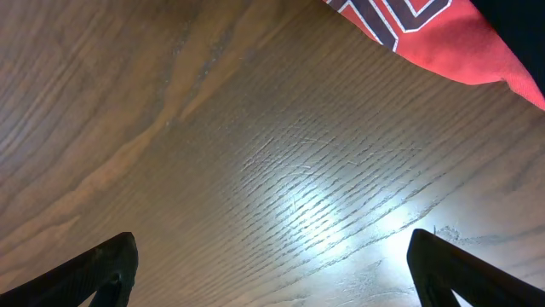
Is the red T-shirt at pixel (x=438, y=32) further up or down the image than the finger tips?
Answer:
In the image, the red T-shirt at pixel (x=438, y=32) appears further up.
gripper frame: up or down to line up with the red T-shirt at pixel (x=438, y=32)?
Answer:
The gripper should go up.
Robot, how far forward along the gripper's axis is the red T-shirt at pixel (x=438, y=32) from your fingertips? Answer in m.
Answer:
About 0.097 m.
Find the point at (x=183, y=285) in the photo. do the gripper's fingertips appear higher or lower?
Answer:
The gripper's fingertips are higher in the photo.
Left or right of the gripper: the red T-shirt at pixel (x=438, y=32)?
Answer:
My answer: right.
